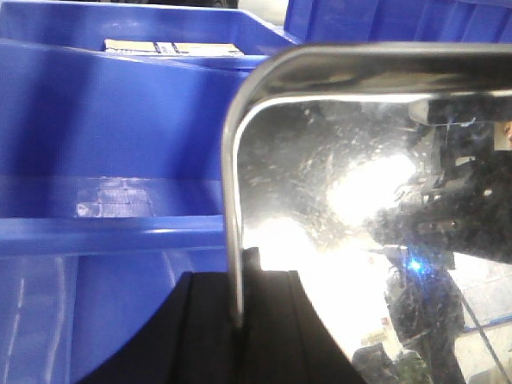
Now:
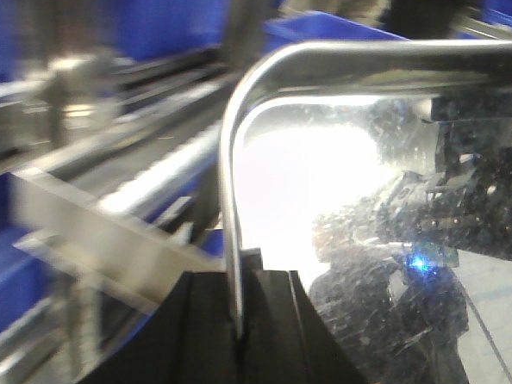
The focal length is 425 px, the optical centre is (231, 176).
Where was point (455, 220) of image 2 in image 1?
[453, 223]
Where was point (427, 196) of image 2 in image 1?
[422, 198]
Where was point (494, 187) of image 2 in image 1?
[490, 189]
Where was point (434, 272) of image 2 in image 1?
[432, 274]
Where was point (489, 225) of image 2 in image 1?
[486, 227]
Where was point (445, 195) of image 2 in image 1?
[443, 198]
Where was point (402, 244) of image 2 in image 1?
[399, 247]
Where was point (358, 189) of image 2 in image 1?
[355, 191]
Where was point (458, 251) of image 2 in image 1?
[455, 254]
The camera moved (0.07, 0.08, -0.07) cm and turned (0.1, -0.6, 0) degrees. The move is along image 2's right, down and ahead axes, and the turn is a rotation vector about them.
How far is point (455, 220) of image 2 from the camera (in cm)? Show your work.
In image 1: (453, 223)
Lens distortion: small
Corrected for the turn = (453, 223) rotated by (-0.1, 0.6, 0) degrees = (459, 224)
Shift in x = 459 - 455 = 4 px, too small to triangulate
Depth: about 18.1 cm
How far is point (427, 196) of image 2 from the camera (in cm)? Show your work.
In image 1: (422, 198)
Lens distortion: small
Corrected for the turn = (422, 198) rotated by (-0.1, 0.6, 0) degrees = (427, 199)
Shift in y = 199 - 196 = 3 px, too small to triangulate
Depth: about 17.9 cm
